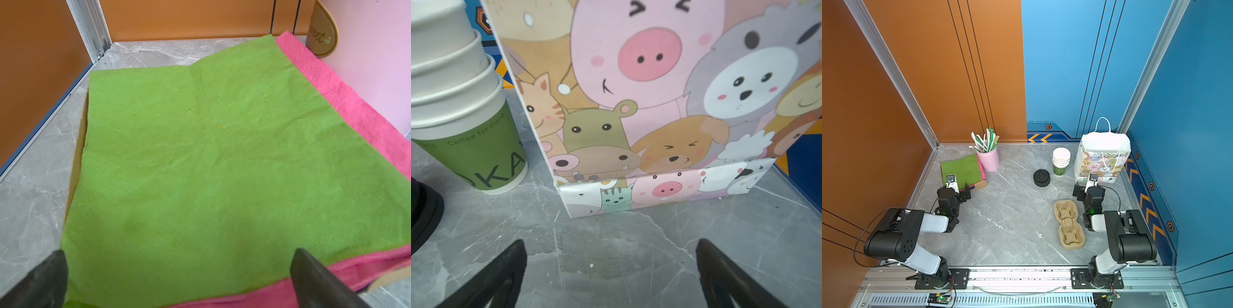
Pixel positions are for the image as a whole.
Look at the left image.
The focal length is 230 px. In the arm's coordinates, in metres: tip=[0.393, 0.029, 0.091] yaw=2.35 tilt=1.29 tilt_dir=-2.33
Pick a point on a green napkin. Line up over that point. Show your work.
Green napkin: at (214, 161)
Spot straight below the gripper: (185, 289)
Error right in the image ≈ 0.024 m
Error up in the image ≈ 0.074 m
Image right, in the arm's axes = (cos(yaw), sin(yaw)) = (cos(2.35), sin(2.35)) = (-0.703, 0.711)
Image up, in the arm's axes = (-sin(yaw), cos(yaw)) = (-0.711, -0.703)
Move = error right · image right + error up · image up = 0.024 · (-0.703, 0.711) + 0.074 · (-0.711, -0.703) = (-0.069, -0.035) m
Goal = tip + move = (0.393, 0.029) + (-0.069, -0.035) = (0.324, -0.006) m
Length of the move = √((-0.069)² + (-0.035)²) = 0.077 m
Lined up before the move (within 0.02 m)? 0.077 ≥ 0.02, so no
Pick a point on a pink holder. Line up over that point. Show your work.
Pink holder: at (410, 19)
Spot straight below the gripper: (185, 289)
Error right in the image ≈ 0.150 m
Error up in the image ≈ 0.112 m
Image right, in the arm's axes = (cos(yaw), sin(yaw)) = (cos(2.35), sin(2.35)) = (-0.703, 0.711)
Image up, in the arm's axes = (-sin(yaw), cos(yaw)) = (-0.711, -0.703)
Move = error right · image right + error up · image up = 0.150 · (-0.703, 0.711) + 0.112 · (-0.711, -0.703) = (-0.185, 0.028) m
Goal = tip + move = (0.393, 0.029) + (-0.185, 0.028) = (0.208, 0.057) m
Length of the move = √((-0.185)² + 0.028²) = 0.187 m
Lined up before the move (within 0.02 m)? 0.187 ≥ 0.02, so no
